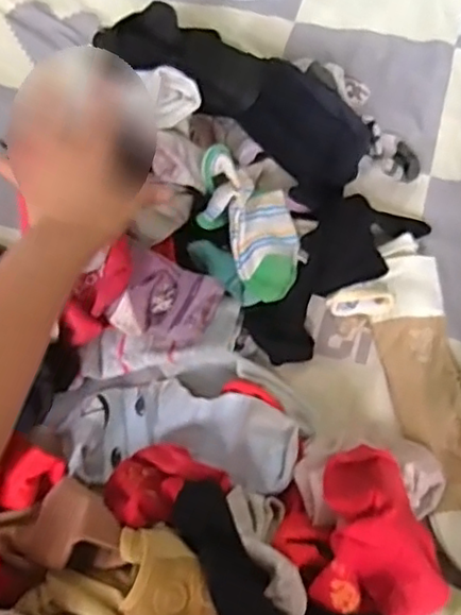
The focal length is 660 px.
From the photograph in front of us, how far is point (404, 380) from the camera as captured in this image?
0.561 m

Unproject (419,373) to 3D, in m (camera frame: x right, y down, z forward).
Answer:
(0.162, 0.056, 0.558)

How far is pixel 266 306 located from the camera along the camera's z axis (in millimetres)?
591

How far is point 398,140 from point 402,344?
0.232 m

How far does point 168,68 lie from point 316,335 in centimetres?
28.3

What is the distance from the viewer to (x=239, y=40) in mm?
735

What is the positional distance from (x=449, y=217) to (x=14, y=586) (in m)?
0.503

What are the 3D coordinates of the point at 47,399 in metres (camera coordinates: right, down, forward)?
(-0.149, 0.075, 0.545)

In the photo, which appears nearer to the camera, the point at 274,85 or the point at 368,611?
the point at 368,611

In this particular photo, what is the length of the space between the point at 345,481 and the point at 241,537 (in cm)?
8.4

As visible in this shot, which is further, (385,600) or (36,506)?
(36,506)

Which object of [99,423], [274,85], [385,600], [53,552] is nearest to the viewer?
[385,600]

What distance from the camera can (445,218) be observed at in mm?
649

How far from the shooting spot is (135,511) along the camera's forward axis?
0.487 meters

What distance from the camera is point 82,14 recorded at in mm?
800

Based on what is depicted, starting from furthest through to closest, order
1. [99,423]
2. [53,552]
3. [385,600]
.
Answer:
[99,423]
[53,552]
[385,600]

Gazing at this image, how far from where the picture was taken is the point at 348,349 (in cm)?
59.4

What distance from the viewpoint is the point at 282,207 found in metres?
0.600

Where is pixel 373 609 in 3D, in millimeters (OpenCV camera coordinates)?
(95, 199, 437)

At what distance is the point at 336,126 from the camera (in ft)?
2.007

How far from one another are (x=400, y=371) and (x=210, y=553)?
0.227m

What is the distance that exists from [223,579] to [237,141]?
1.393ft

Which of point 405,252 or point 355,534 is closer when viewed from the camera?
point 355,534
